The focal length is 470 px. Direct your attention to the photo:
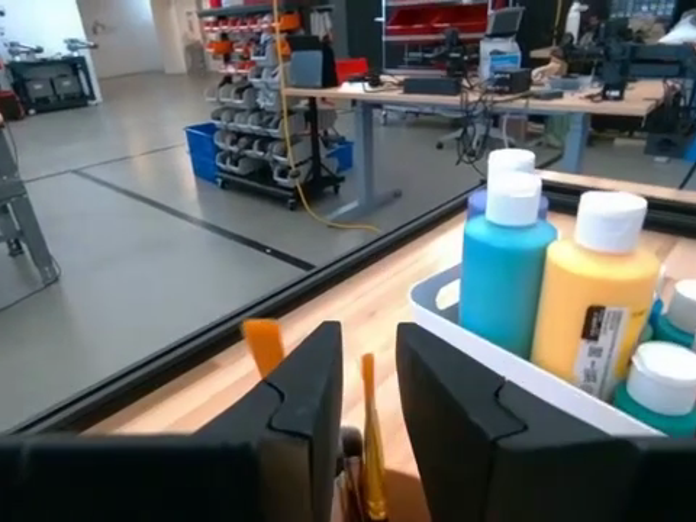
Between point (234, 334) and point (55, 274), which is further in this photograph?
point (55, 274)

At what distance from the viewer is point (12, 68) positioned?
526.8cm

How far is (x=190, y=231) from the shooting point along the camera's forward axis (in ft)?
9.40

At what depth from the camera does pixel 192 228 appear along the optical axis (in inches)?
113.79

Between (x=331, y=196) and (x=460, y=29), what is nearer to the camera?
(x=331, y=196)

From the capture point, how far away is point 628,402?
8.85 inches

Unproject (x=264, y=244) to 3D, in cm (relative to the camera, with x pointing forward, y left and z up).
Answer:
(264.3, 47.4, 9.4)

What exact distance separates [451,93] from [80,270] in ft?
6.82

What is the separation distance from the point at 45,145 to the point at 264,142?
3138 mm

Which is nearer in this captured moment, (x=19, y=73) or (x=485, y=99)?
(x=485, y=99)

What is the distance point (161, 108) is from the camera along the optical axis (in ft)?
18.63

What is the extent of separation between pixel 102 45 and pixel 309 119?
412.3 cm

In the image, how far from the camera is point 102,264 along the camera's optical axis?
2498 mm

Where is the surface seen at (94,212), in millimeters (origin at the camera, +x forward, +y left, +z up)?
(3230, 1787, 343)

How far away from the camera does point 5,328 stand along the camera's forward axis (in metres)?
1.98

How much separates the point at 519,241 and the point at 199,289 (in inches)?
83.74

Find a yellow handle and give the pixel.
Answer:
(367,392)

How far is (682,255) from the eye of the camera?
1.715 ft
